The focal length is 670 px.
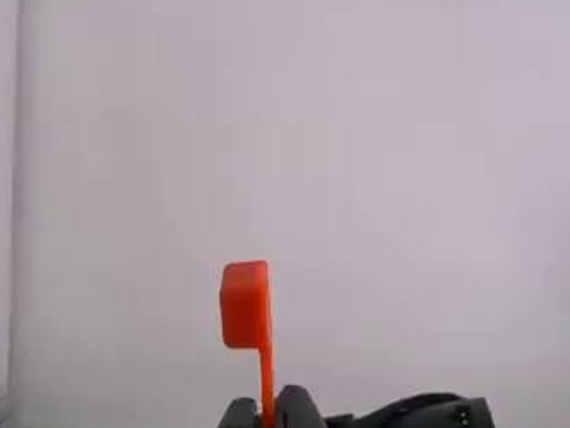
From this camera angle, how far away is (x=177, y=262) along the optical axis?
3.111 ft

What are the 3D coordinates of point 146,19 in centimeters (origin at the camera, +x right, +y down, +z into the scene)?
(-19.2, -26.9, 91.0)

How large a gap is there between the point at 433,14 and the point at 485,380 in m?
0.505

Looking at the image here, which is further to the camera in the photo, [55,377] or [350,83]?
[55,377]

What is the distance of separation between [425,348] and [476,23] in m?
0.447

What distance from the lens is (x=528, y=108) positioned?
88.9cm

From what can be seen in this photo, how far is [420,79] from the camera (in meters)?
0.895

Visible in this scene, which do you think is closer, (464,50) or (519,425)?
(464,50)

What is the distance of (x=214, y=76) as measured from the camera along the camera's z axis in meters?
0.914

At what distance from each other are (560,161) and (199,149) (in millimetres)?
487

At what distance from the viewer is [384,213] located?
0.921 meters

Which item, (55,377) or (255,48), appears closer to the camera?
(255,48)

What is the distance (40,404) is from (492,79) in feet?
2.596

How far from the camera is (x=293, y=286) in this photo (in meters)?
0.942

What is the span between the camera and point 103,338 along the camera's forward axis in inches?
38.10

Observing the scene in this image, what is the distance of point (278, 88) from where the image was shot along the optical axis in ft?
2.985

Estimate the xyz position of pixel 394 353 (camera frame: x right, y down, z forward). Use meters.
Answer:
(0.152, 0.194, 0.945)

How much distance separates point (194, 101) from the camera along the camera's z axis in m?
0.920

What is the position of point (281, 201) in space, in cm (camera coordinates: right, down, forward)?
(-0.5, -1.8, 92.8)

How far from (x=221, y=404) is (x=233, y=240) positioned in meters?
0.239

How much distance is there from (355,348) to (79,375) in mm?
402
